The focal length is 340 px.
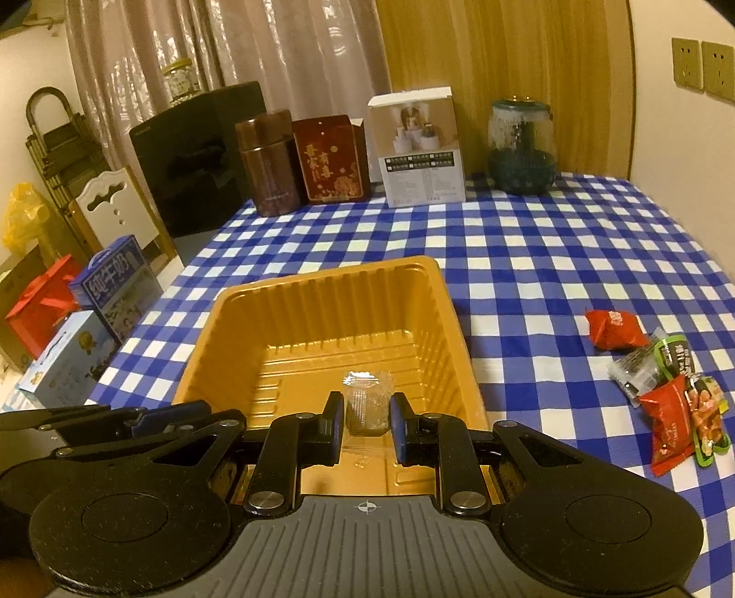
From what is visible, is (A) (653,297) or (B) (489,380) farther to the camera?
(A) (653,297)

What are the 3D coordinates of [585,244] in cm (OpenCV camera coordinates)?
(30.0, -10.1, 39.4)

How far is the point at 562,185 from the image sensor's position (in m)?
0.541

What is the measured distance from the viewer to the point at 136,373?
13.65 inches

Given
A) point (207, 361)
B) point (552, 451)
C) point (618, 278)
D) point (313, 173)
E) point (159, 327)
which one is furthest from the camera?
point (313, 173)

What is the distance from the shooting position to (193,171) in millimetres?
772

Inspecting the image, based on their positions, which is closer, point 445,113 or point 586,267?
point 586,267

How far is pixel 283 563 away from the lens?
41 mm

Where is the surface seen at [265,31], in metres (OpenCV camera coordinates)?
(-0.441, -1.258, 1.070)

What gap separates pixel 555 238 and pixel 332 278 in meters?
0.317

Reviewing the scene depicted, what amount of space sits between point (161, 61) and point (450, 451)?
1996 millimetres

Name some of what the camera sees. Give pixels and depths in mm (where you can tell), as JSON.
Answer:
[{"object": "red packet", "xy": [613, 329], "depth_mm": 249}, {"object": "white box", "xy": [421, 147], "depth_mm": 486}, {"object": "glass jar", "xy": [522, 147]}, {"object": "clear-wrapped candy", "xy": [368, 407]}, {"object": "brown canister", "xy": [271, 168], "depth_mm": 570}, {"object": "dark red box", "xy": [331, 159], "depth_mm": 556}]

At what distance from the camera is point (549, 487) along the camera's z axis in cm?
5.6

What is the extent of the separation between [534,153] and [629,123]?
0.979ft

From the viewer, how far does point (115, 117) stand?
134.0 cm

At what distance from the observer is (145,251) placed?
128.1cm

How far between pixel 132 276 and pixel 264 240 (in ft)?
1.758

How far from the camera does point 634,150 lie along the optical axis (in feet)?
1.615
